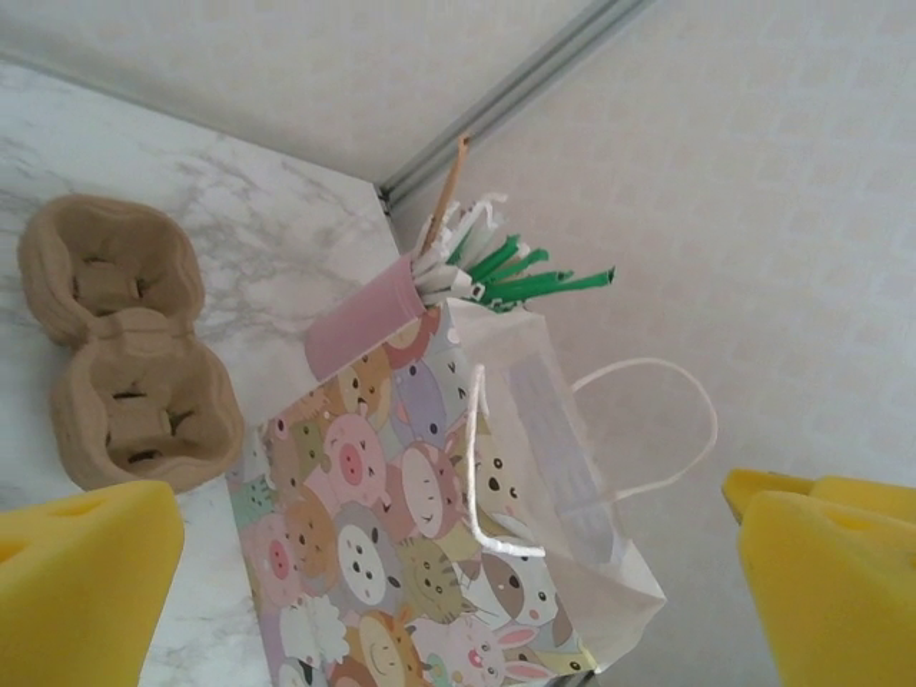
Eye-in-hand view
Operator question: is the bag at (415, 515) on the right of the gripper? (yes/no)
no
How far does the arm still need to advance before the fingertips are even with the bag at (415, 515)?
16.4 cm
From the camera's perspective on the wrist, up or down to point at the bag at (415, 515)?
down
